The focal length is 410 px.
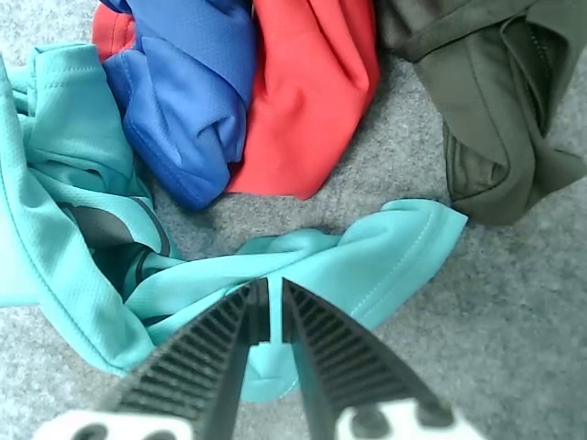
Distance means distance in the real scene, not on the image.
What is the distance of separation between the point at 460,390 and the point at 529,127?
12.2 cm

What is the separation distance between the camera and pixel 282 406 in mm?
206

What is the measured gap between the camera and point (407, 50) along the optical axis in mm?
194

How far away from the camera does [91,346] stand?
16.0cm

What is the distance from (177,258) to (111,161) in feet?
0.18

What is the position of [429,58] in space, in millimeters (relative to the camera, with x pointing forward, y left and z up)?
(188, -62, 74)

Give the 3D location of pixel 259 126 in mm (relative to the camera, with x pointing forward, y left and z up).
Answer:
(178, 14, 40)

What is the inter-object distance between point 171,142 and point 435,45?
0.12 meters

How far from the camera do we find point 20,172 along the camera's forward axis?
15.0 centimetres

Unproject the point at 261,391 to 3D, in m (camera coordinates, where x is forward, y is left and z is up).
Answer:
(0.188, 0.014, -0.078)

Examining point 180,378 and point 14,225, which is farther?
point 14,225

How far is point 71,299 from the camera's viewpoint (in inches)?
6.11

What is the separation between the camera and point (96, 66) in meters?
0.20

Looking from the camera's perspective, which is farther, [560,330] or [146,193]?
[146,193]

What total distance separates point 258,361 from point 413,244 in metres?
0.09

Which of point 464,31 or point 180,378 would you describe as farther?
point 464,31

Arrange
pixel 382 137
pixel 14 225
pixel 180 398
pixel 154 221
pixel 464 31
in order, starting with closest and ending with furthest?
pixel 180 398, pixel 14 225, pixel 464 31, pixel 154 221, pixel 382 137

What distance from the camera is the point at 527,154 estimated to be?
0.17 m

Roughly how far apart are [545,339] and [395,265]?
0.09 meters

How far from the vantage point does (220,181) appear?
0.18 m

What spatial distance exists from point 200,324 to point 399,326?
4.88 inches

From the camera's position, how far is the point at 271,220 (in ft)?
0.72

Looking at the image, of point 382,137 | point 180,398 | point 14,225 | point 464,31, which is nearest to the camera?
point 180,398
